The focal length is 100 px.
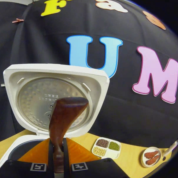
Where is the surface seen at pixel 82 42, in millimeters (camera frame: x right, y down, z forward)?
(-14, -336, 536)

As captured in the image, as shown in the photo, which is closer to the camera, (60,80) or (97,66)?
(60,80)

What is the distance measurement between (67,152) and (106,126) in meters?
0.562

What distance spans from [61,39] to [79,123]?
60.1 centimetres

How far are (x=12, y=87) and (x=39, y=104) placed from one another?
79mm

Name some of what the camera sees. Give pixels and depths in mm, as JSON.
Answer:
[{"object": "wooden spoon", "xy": [63, 120], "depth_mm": 93}]

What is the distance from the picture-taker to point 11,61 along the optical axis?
567 millimetres

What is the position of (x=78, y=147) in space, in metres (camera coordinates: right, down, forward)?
(-0.007, 0.088, 0.105)

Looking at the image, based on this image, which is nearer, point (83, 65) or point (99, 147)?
point (99, 147)

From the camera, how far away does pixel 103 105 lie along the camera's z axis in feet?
1.909

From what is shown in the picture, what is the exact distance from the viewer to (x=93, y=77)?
0.177 meters

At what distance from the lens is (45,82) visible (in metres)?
0.173

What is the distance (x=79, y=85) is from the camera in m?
0.188

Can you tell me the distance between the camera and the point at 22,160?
4.8 centimetres

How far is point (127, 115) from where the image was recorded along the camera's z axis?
0.541 metres

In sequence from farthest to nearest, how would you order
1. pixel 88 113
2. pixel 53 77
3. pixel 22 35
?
pixel 22 35 > pixel 88 113 > pixel 53 77

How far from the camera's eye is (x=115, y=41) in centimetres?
49.0

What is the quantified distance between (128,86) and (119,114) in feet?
0.660
